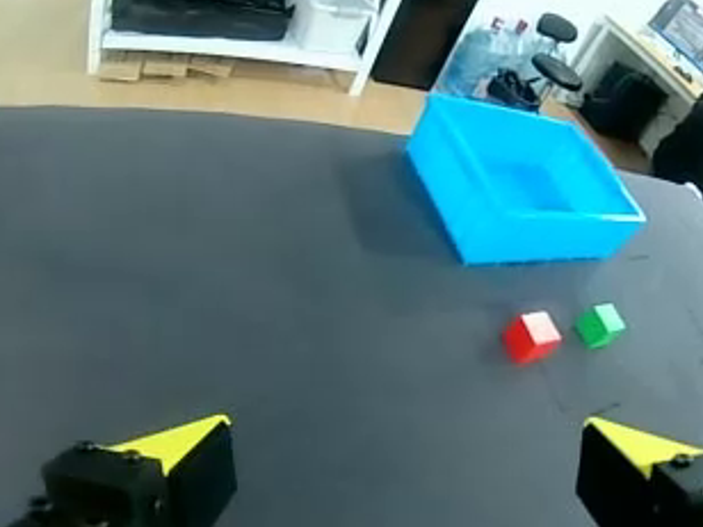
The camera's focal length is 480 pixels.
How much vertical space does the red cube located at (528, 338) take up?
2.4 cm
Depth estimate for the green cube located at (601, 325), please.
40.6 cm
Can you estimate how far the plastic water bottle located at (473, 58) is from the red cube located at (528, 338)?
209.9 cm
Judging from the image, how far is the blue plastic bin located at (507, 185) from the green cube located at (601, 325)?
20.0 cm
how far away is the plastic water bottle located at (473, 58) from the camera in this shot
219.1 cm
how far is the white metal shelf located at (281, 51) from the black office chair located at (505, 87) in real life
100.4 cm
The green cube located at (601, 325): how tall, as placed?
2.7 cm
